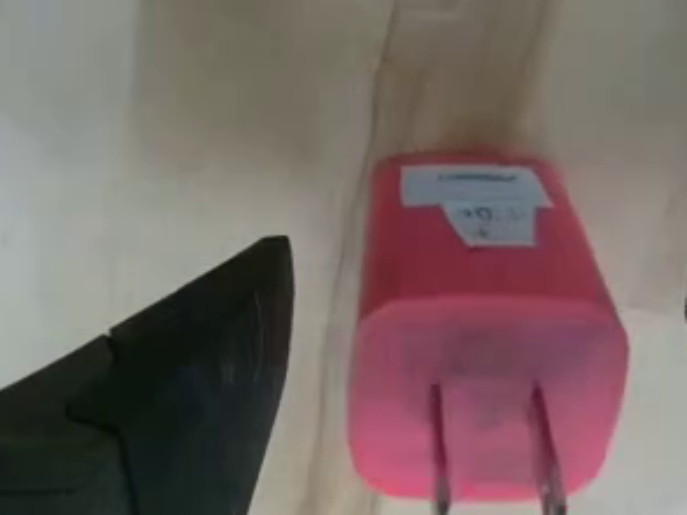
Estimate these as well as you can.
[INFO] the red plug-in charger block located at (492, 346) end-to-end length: 0.05 m
